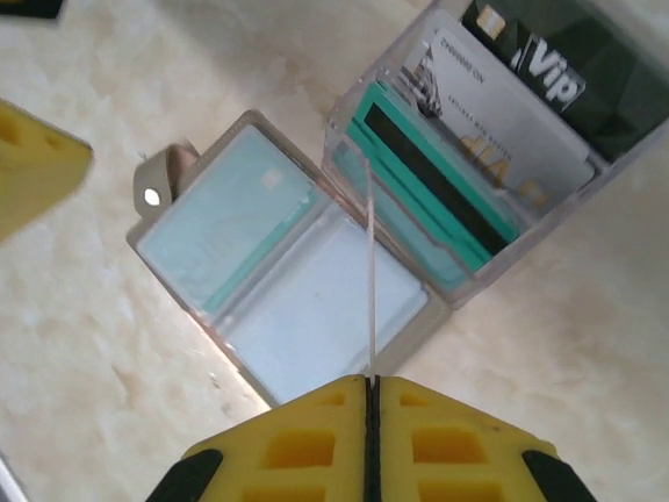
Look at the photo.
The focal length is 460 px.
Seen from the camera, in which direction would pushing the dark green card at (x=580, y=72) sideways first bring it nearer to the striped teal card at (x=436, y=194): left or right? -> Left.
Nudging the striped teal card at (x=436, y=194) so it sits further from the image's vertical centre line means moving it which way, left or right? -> Right.
